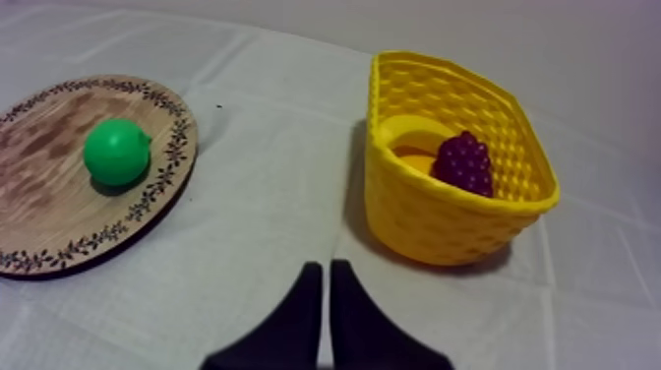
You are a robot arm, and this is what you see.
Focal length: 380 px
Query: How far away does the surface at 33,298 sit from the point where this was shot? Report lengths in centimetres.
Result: The depth is 22.3 cm.
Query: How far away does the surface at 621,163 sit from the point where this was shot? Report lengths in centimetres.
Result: The depth is 57.9 cm.
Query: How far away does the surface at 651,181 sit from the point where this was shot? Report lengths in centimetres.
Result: The depth is 57.1 cm.
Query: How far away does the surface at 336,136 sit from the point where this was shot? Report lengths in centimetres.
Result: The depth is 43.9 cm.
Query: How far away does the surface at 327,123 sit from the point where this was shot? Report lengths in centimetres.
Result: The depth is 45.3 cm.
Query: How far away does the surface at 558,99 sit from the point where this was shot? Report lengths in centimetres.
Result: The depth is 60.2 cm.
